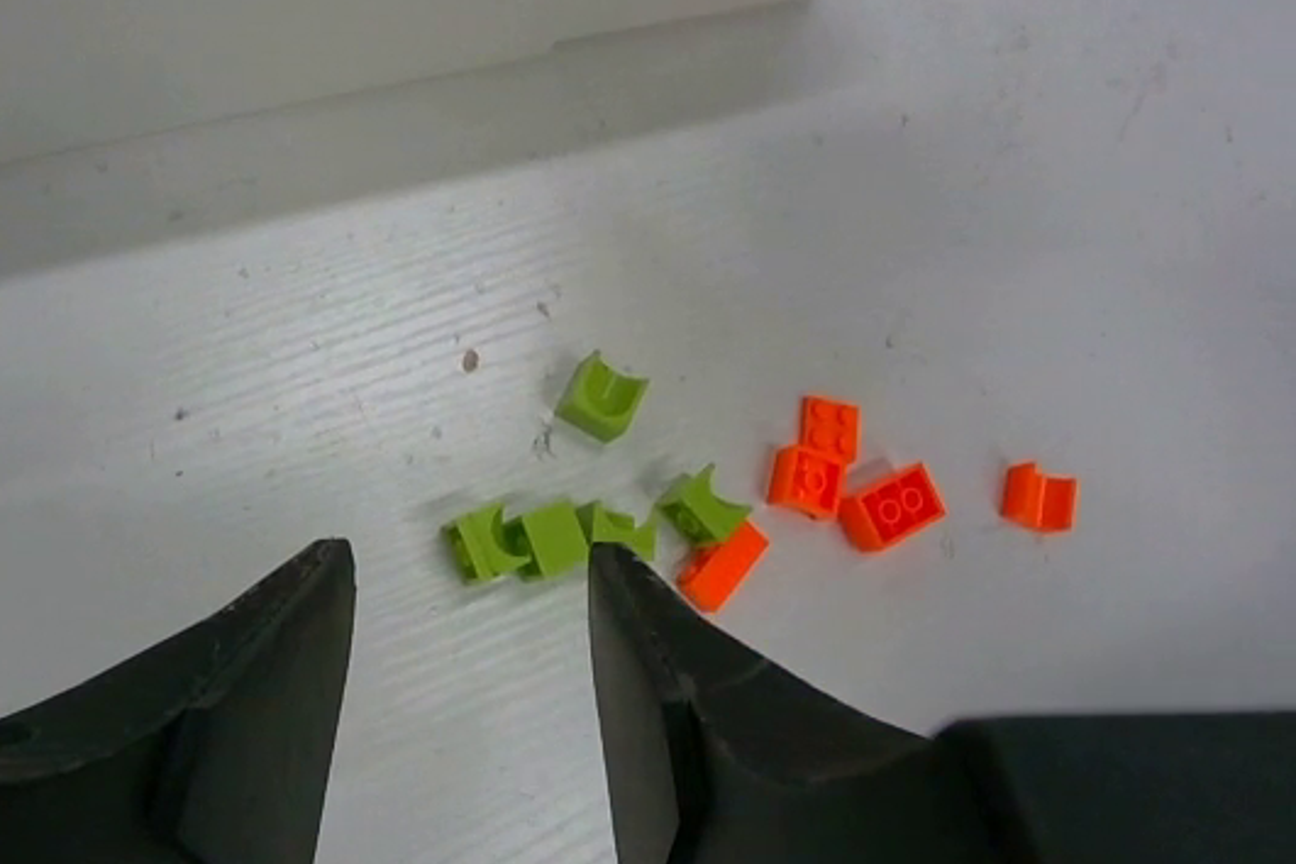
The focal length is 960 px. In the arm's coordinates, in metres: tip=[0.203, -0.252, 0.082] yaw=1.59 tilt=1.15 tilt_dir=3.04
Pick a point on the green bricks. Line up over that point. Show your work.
Green bricks: at (528, 538)
Going straight down, the gripper lands at: (411, 605)
Offset right in the image ~ 0.024 m
Offset up in the image ~ 0.014 m
Image right, in the arm's axes = (cos(yaw), sin(yaw)) = (cos(1.59), sin(1.59)) = (-0.019, 1.000)
Image up, in the arm's axes = (-sin(yaw), cos(yaw)) = (-1.000, -0.019)
Move = offset right * image right + offset up * image up = 0.024 * (-0.019, 1.000) + 0.014 * (-1.000, -0.019) = (-0.014, 0.024) m
Goal = tip + move = (0.203, -0.252) + (-0.014, 0.024) = (0.189, -0.228) m
Distance to move = sqrt((-0.014)**2 + 0.024**2) = 0.028 m
Lined up already (within 0.02 m)? 0.028 >= 0.02, so no
